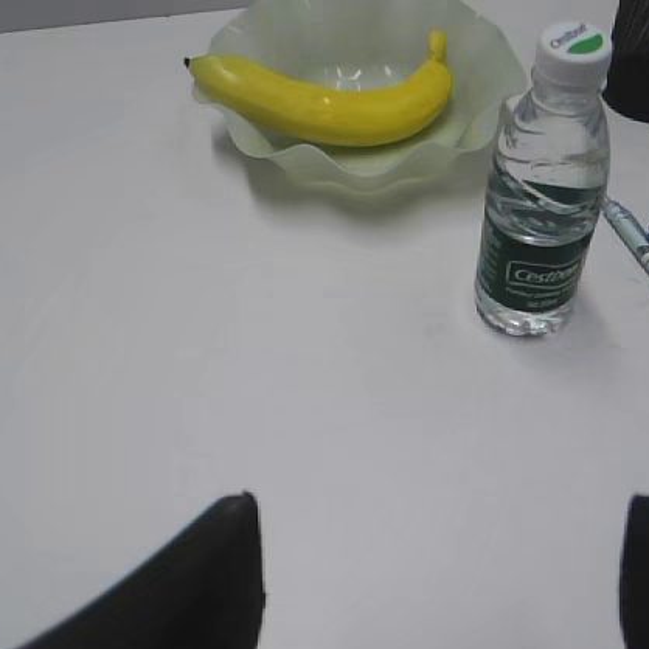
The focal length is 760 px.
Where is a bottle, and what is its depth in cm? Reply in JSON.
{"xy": [548, 179], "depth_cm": 35.1}
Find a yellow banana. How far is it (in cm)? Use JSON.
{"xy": [314, 112], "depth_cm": 50.1}
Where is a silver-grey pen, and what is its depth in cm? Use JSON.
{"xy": [620, 218], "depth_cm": 49.6}
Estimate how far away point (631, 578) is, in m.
0.112
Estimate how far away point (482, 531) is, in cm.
36.8
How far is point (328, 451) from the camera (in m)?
0.392
